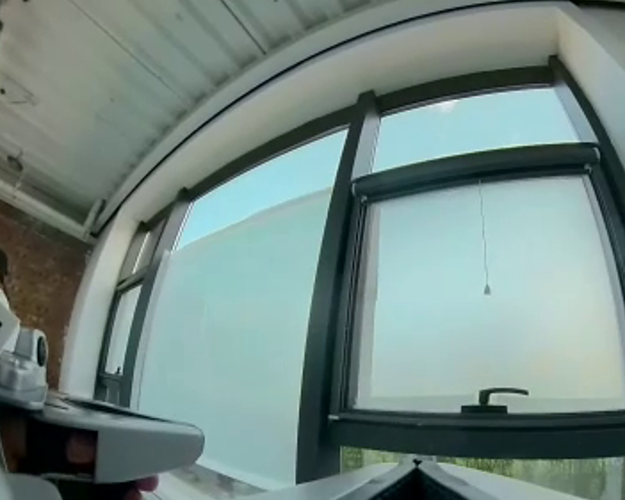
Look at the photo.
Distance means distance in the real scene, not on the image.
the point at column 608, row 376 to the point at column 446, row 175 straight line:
766 mm
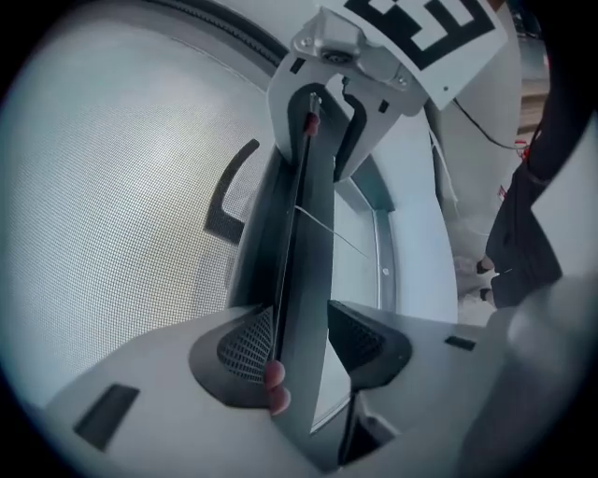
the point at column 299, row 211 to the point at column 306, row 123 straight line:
103 mm
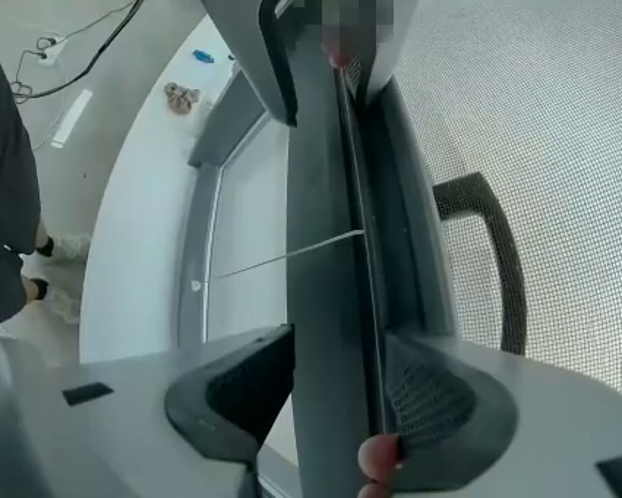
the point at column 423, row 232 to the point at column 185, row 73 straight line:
1044 mm
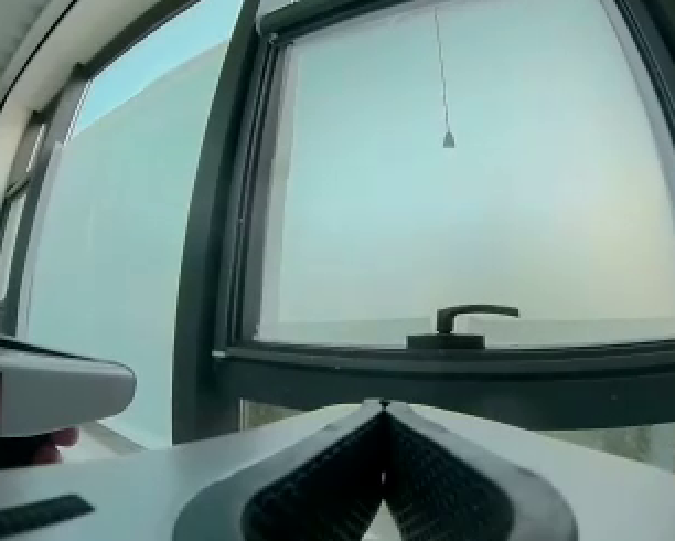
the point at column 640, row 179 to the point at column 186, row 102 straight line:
1175 mm
